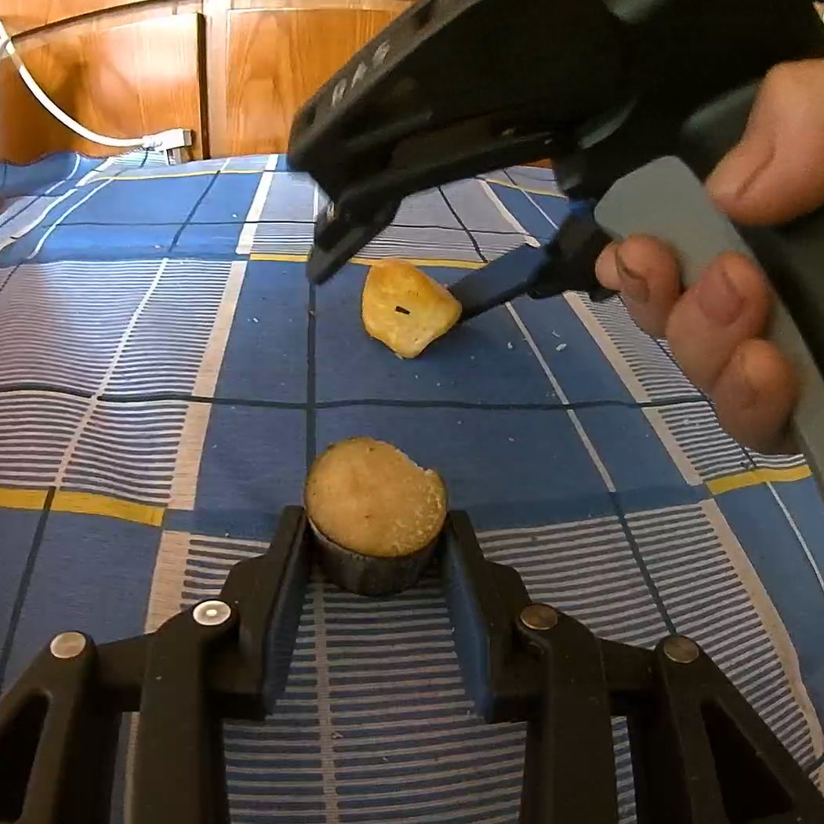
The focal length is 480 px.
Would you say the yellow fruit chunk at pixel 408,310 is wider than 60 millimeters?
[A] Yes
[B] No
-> [B]
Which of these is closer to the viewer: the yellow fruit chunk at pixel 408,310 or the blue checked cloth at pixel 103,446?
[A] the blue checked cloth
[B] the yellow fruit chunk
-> [A]
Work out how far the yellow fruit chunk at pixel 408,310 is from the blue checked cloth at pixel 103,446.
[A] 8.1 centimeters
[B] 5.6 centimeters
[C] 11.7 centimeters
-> [C]
